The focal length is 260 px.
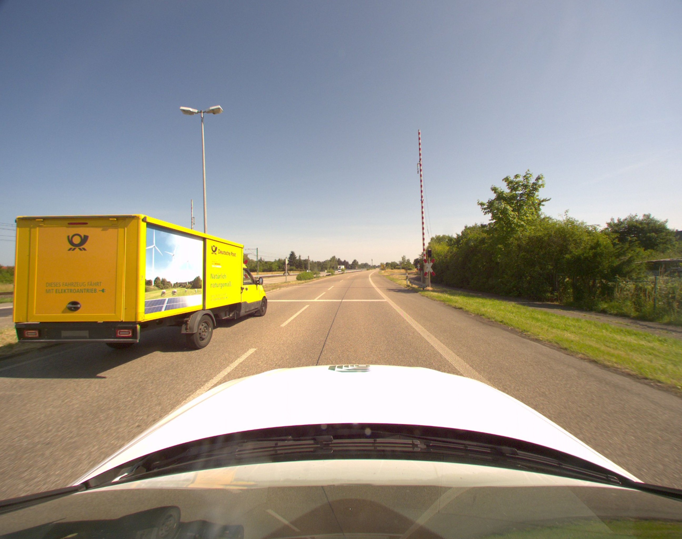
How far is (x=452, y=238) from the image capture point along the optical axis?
237 feet

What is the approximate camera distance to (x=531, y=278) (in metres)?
14.9

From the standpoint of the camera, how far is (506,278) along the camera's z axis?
15.9 metres

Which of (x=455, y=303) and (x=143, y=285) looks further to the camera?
(x=455, y=303)

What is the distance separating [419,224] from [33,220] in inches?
755

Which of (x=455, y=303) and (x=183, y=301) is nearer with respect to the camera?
(x=183, y=301)

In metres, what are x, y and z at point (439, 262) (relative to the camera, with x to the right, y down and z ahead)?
(10.68, -0.62, 29.06)

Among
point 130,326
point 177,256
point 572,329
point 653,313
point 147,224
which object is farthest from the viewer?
point 653,313

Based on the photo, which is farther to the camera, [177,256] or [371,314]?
[371,314]

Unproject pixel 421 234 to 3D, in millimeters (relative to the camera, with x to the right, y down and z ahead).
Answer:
(5763, -2524, 19384)

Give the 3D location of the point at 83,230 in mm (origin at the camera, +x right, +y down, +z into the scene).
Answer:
(-2899, -407, 2819)

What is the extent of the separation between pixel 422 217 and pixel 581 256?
9.90m

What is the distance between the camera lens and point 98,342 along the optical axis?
133 inches

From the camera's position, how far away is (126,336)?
12.2 feet

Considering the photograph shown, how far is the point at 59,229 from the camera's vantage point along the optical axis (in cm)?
255

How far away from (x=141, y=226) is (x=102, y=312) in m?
1.24

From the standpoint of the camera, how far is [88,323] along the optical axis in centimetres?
286

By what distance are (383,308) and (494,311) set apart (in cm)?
407

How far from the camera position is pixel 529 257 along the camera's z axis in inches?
575

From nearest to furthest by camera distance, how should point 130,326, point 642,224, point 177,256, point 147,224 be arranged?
point 130,326 → point 147,224 → point 177,256 → point 642,224

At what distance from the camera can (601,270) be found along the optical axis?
10.7 meters

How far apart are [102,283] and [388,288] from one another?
673 inches

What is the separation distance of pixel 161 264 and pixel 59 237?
55.4 inches
